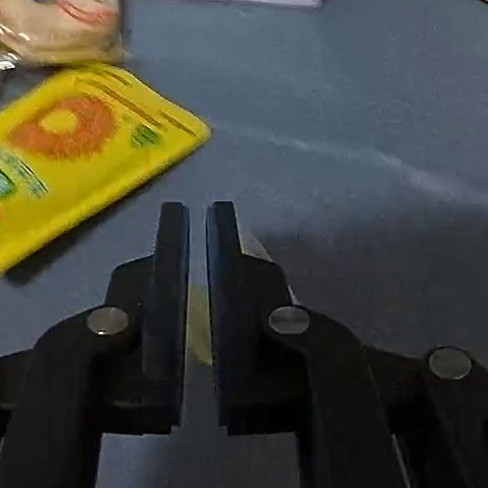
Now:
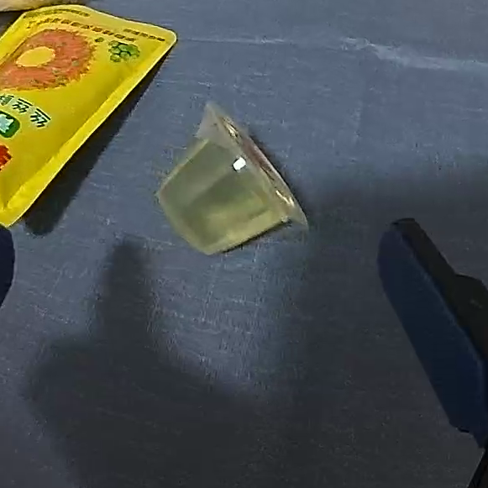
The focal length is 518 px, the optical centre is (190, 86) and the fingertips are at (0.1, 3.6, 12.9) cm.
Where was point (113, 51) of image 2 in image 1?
[134, 134]
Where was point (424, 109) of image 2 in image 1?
[441, 242]
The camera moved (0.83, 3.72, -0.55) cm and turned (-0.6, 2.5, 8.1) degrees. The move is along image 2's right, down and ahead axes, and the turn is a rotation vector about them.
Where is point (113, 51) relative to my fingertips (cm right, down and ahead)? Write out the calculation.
In image 1: (134, 134)
Lens distortion: small
Without the rotation = (134, 134) rotated by (0.6, -2.5, -8.1) degrees = (118, 138)
Disparity in y = 138 - 51 = 87 px
Pixels from centre = 138 - 86 = 52 px
Depth = (focal length * move down - pixels from centre * move ahead) / disparity = (518 * 3.72 - 52 * (-0.55)) / 87 = (1926.96 - (-28.6)) / 87 = 1955.56 / 87 = 22.5 cm
Right of the camera = (x - centre x) * depth / focal length = (113 - 190) * 22.5 / 518 = -3.3 cm
Down from the camera = (y - centre y) * depth / focal length = (51 - 86) * 22.5 / 518 = -1.5 cm
Offset = (right, down, depth) - fingertips = (-3.3, -1.5, 22.5) - (0.1, 3.6, 12.9) = (-3.4, -5.1, 9.6) cm
Between the fingers? no
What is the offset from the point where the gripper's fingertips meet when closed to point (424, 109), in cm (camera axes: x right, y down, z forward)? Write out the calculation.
In image 1: (441, 242)
Lens distortion: too large to triangulate
Depth by eye ≈ 18.4 cm
Right of the camera ≈ 9.0 cm
Down from the camera ≈ 0.9 cm
Offset = (right, down, depth) - fingertips = (9.0, 0.9, 18.4) - (0.1, 3.6, 12.9) = (8.9, -2.7, 5.5) cm
Between the fingers? no
